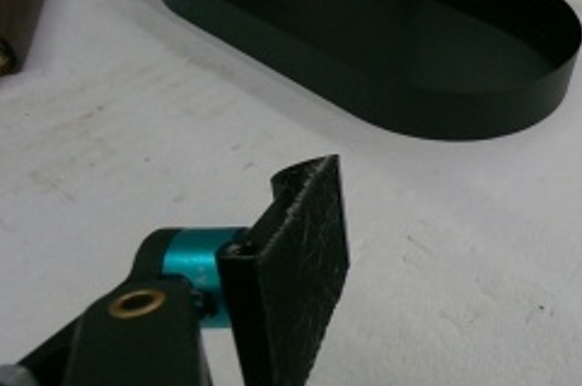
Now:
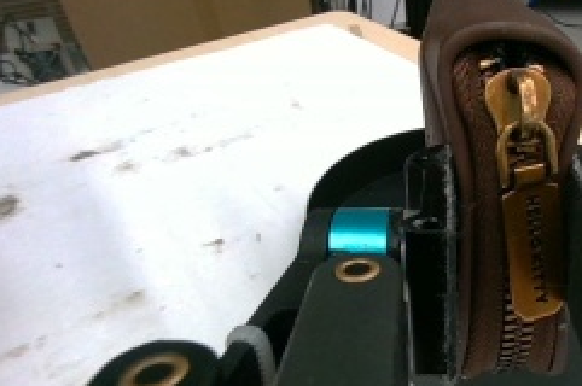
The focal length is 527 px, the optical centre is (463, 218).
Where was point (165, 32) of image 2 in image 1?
out of view
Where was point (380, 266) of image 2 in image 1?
on the gripper
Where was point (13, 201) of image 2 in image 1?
out of view
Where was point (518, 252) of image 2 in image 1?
moved
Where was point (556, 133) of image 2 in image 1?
moved
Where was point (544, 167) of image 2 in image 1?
moved
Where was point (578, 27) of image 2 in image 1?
out of view
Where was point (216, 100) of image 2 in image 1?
out of view
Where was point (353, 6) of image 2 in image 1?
out of view
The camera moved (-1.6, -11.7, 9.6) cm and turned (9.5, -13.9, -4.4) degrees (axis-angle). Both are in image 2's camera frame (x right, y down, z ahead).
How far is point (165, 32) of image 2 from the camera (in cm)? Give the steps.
In image 1: out of view, so can't triangulate
Estimated depth ≈ 163.8 cm
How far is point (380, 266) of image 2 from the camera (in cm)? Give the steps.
In image 1: it moves with the camera, so can't triangulate
Estimated depth ≈ 7.6 cm
